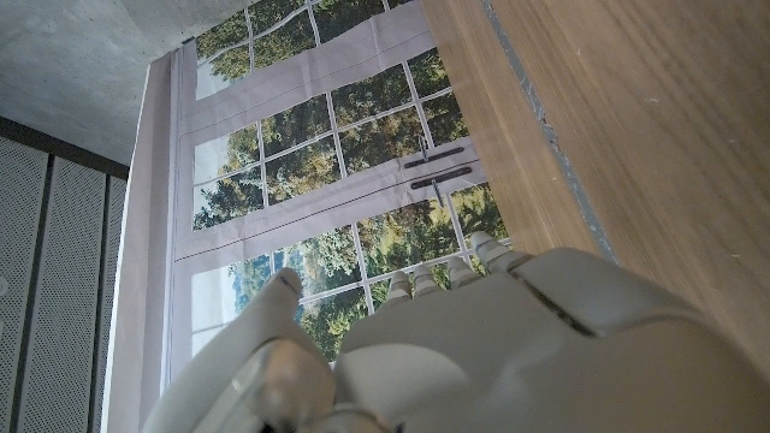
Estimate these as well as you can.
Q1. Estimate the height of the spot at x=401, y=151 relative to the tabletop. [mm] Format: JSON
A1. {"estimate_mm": 147}

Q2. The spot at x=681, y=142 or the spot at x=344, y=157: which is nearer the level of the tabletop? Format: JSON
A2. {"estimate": "spot at x=681, y=142"}

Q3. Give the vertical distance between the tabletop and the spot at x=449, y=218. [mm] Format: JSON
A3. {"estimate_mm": 92}

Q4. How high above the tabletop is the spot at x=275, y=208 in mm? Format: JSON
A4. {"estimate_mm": 464}

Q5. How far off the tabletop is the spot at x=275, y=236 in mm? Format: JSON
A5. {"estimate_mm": 472}

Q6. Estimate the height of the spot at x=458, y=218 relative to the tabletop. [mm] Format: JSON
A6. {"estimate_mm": 76}

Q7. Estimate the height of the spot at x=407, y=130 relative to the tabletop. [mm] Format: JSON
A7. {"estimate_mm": 121}

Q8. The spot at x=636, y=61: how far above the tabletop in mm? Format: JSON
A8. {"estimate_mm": 0}

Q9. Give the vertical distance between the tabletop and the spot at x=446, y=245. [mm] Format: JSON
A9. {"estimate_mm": 113}

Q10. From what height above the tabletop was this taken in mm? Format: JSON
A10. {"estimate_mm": 141}

